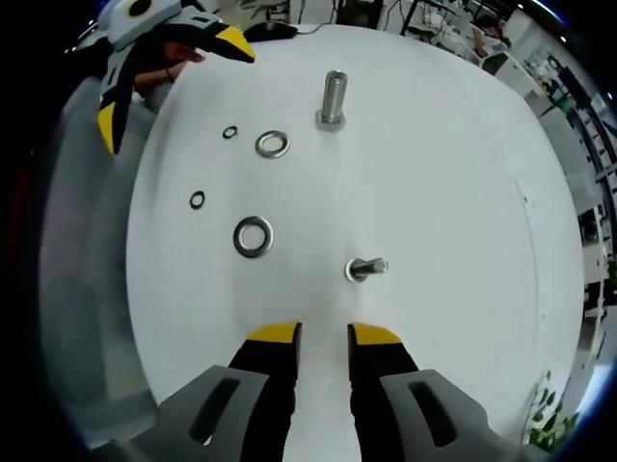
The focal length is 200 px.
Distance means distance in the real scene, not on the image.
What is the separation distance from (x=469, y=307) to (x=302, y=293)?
7.07 inches

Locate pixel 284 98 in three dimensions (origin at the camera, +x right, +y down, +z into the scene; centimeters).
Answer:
(-3.8, -16.7, 20.7)

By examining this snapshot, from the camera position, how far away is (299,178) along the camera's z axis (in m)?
0.18

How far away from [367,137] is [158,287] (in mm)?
269

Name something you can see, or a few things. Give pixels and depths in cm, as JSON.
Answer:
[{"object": "large bolt", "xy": [333, 96], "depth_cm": 15.5}, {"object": "thin small bolt", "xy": [366, 269], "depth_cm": 13.2}]

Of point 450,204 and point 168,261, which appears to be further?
point 450,204

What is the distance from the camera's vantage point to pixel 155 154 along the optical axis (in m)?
0.18

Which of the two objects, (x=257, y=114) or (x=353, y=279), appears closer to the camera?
(x=353, y=279)

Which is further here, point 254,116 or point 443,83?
point 443,83

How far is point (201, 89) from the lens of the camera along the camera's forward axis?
0.694ft

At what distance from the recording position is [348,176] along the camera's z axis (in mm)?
187

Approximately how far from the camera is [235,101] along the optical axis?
20.4 centimetres

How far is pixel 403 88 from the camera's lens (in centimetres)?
23.0

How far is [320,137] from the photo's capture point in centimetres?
19.5

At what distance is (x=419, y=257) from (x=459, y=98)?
33.1 cm

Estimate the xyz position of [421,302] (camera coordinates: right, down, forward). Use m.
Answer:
(0.098, 0.063, 0.165)

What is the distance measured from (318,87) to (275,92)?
0.06m

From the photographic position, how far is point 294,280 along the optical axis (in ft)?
0.54
